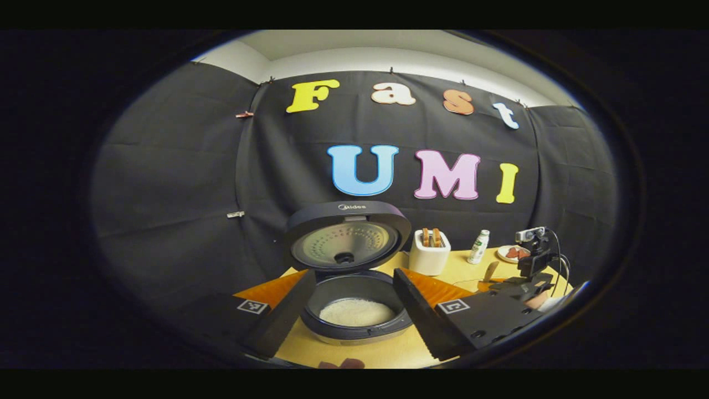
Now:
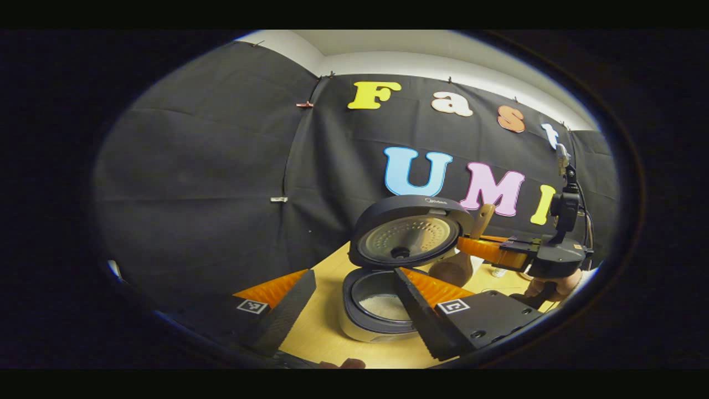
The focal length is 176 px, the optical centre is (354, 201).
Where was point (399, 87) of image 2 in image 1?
[337, 84]
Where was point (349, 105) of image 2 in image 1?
[287, 109]
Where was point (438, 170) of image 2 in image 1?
[386, 163]
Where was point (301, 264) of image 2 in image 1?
[276, 273]
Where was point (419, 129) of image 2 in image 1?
[360, 124]
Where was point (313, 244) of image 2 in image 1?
[281, 253]
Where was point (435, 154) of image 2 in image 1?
[380, 148]
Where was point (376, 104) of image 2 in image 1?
[315, 104]
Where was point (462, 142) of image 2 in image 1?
[407, 132]
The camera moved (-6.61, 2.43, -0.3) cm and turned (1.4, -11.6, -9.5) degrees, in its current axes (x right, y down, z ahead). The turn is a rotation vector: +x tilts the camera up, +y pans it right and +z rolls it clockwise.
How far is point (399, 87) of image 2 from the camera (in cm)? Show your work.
Same point in image 1: (337, 84)
Lens distortion: too large to triangulate
Depth: about 76.0 cm
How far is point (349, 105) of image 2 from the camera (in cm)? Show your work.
Same point in image 1: (287, 109)
Lens distortion: too large to triangulate
Depth: about 84.3 cm
